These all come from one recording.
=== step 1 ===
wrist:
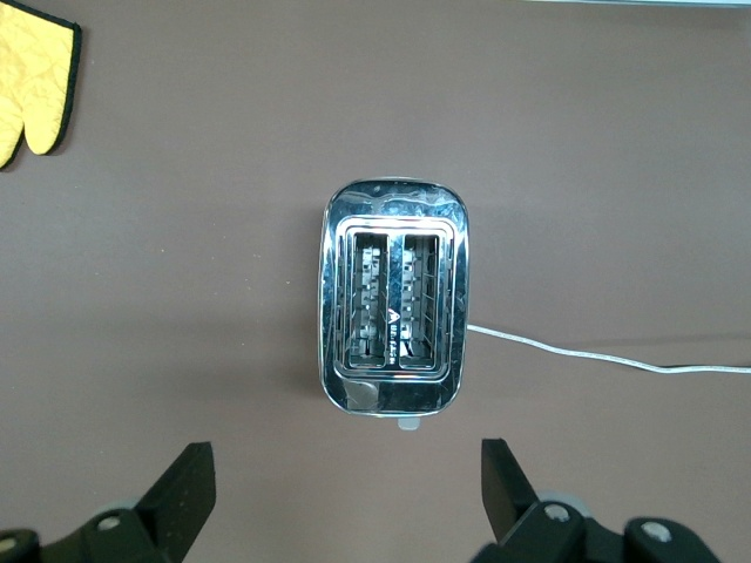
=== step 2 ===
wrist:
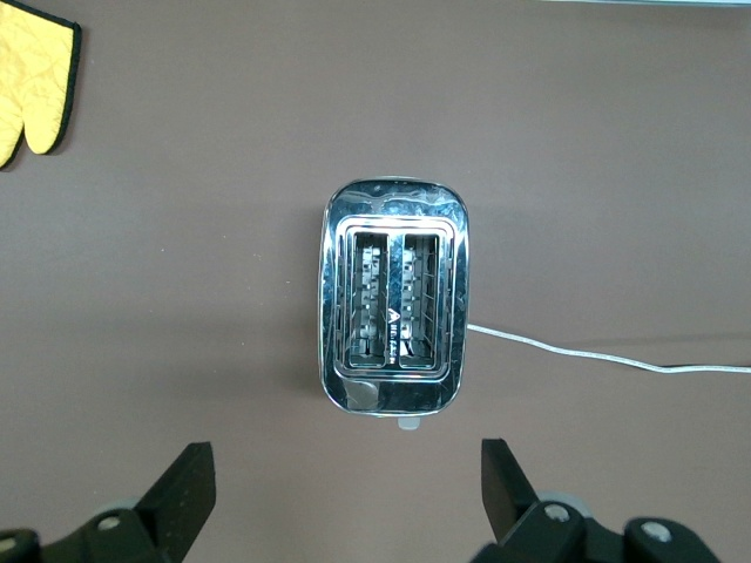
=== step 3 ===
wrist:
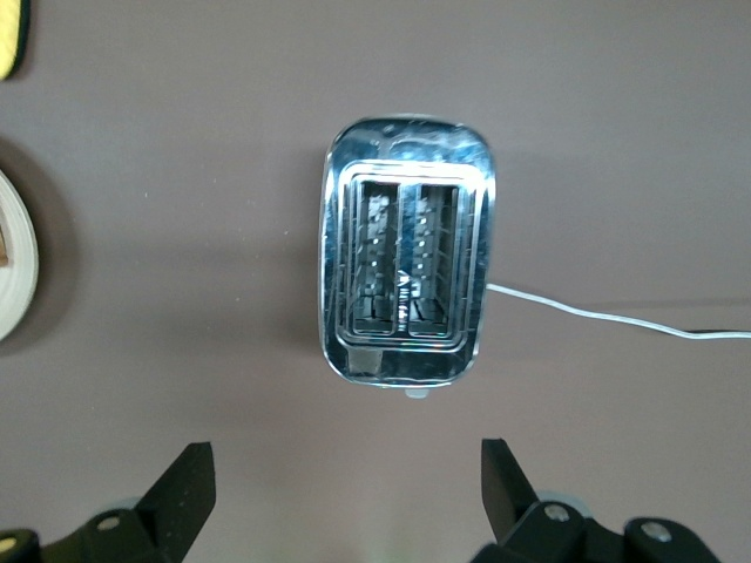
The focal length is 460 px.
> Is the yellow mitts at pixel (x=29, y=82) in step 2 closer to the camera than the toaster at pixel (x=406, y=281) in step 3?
No
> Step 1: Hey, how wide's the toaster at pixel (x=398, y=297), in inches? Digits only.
6.0
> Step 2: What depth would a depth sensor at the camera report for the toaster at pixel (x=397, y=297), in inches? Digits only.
18.8
